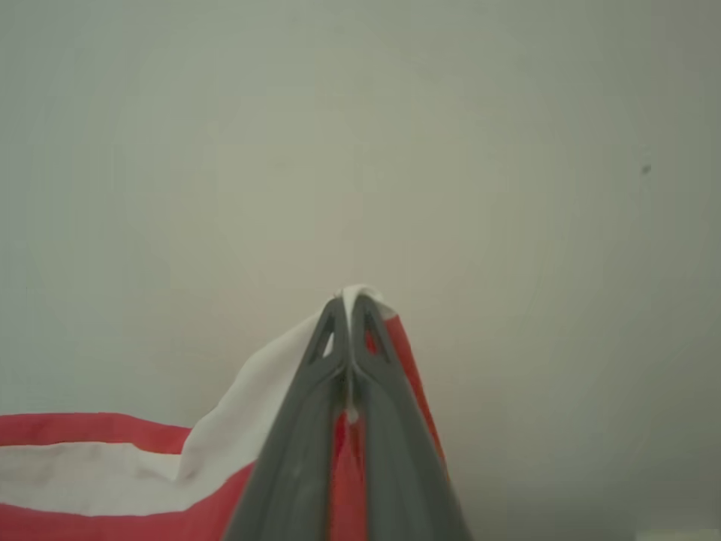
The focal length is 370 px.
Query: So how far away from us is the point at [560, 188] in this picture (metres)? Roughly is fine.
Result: 0.29 meters
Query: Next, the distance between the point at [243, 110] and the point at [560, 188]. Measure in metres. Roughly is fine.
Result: 0.27 meters
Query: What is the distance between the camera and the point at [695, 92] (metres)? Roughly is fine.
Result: 0.25 meters
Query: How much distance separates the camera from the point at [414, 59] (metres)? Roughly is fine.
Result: 0.27 meters
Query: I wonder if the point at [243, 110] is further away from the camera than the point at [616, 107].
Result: Yes
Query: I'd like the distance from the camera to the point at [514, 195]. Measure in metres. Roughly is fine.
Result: 0.30 meters
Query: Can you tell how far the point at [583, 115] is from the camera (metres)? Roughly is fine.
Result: 0.27 meters
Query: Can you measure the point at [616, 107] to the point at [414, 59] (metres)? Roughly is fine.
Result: 0.15 meters
